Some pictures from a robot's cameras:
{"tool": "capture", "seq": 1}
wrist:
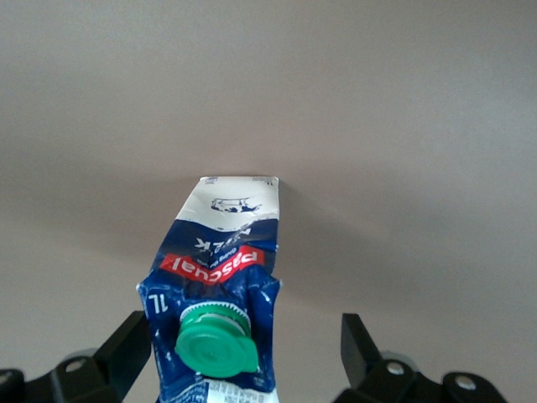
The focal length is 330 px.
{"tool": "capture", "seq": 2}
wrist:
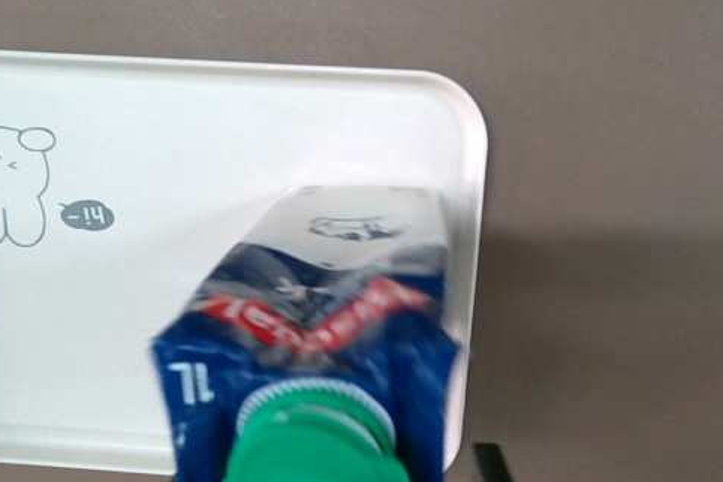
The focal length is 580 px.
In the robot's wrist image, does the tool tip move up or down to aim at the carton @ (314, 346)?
Up, as the camera sees it.
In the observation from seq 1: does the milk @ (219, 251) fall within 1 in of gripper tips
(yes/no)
No.
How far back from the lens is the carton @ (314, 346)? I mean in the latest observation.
It's about 4.0 in away.
